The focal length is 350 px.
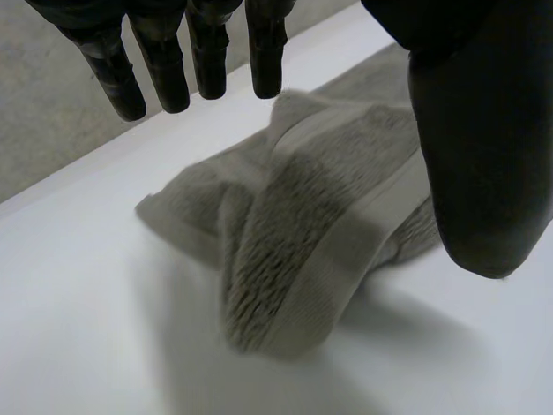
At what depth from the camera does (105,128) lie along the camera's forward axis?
58.8 centimetres

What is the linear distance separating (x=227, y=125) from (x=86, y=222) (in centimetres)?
19.2

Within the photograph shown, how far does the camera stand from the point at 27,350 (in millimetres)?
227

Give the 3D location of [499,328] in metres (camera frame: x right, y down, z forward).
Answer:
(0.115, 0.063, 0.177)

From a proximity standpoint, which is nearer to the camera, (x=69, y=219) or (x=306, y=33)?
(x=69, y=219)

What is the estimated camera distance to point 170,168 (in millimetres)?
370

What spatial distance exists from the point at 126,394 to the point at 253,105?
362mm

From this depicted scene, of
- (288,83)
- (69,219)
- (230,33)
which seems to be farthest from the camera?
(230,33)

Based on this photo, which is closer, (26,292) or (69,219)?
(26,292)

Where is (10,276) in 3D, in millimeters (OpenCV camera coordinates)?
(-230, 60, 297)

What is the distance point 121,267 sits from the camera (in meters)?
0.265

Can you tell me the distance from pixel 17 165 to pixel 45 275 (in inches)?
13.92

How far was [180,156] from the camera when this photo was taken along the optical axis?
389 mm

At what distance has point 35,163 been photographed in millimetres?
549

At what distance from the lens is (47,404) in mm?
197

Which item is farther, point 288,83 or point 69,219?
point 288,83

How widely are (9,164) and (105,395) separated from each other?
0.494 m

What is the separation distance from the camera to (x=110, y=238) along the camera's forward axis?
0.971 ft

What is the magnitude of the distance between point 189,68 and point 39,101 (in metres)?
0.246

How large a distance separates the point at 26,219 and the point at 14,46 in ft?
0.953

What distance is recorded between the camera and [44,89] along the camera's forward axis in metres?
0.527

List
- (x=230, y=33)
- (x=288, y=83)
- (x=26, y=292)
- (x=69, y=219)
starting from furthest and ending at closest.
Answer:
(x=230, y=33)
(x=288, y=83)
(x=69, y=219)
(x=26, y=292)

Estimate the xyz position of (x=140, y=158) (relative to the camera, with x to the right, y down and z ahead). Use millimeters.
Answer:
(-165, -59, 419)
